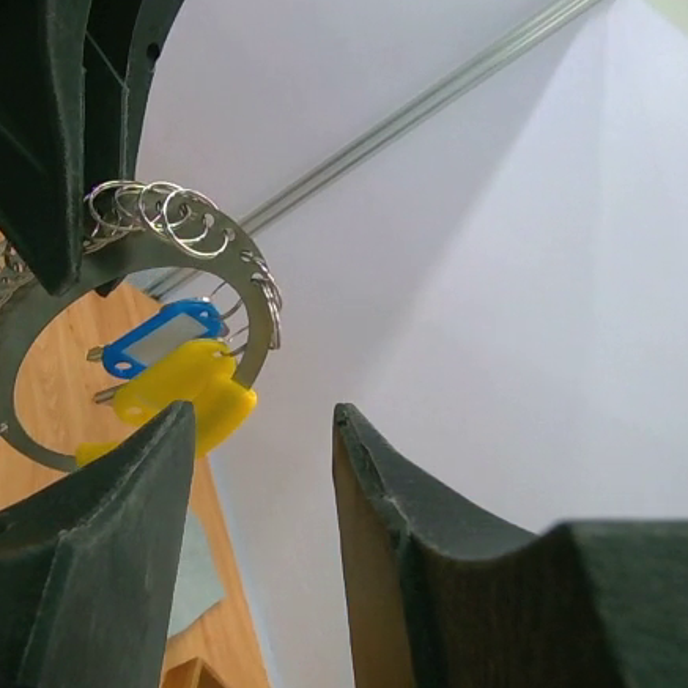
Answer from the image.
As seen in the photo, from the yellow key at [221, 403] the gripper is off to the right.
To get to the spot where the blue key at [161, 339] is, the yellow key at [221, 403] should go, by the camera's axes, 20 millimetres left, 20 millimetres up and 5 millimetres forward.
